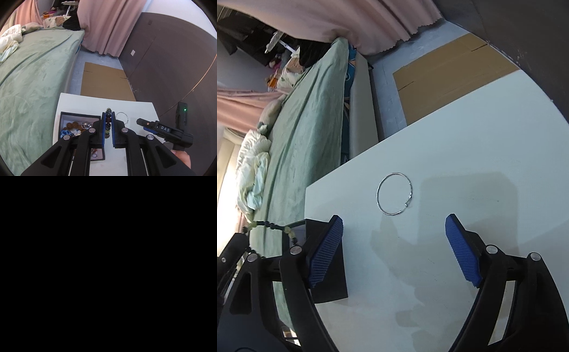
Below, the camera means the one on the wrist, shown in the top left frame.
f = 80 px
**Question:** How far off is the spot at [165, 121] from whoever took this picture? (in inches) Just the number.
**Answer:** 24.0

**Question:** Which one is deeper in the image, the spot at [153, 101] or the spot at [134, 54]?
**Answer:** spot at [134, 54]

**Question:** Need depth of the spot at [80, 81] from the camera. (in inches) Just the number.
**Answer:** 37.7

